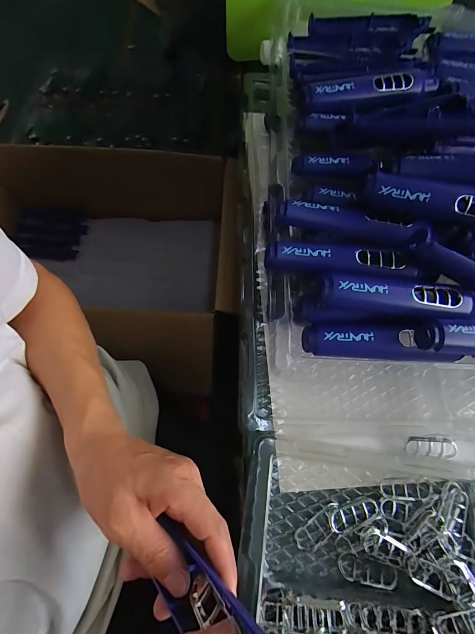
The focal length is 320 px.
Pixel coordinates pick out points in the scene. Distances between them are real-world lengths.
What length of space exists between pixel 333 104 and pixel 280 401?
0.359 meters

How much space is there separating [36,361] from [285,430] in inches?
10.47

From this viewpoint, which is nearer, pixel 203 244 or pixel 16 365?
pixel 16 365

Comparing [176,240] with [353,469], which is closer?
[353,469]

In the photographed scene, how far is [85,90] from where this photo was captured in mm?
931

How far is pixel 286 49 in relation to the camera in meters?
0.441

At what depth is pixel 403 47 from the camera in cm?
44.4

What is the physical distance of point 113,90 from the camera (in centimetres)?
93.8

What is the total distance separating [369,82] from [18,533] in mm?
588

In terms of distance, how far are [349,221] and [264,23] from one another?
1.773ft

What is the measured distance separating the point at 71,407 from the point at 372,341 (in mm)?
279

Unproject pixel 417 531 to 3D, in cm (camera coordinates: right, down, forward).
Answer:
(17.0, 20.3, 29.9)

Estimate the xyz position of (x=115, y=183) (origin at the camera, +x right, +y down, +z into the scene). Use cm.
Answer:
(-28.5, -31.3, 73.9)

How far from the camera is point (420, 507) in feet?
1.014

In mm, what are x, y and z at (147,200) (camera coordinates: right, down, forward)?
(-224, -289, 783)

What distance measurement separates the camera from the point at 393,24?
0.469 metres

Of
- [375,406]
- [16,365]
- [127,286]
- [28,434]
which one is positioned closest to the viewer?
[28,434]

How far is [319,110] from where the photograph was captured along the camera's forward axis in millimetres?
383

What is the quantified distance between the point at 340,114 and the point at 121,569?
0.588 meters

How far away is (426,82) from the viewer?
0.396 meters

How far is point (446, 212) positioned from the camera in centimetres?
30.1

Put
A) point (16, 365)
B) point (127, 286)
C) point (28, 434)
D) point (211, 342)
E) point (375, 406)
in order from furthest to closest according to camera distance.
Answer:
point (127, 286)
point (211, 342)
point (375, 406)
point (16, 365)
point (28, 434)

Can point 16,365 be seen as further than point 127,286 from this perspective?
No
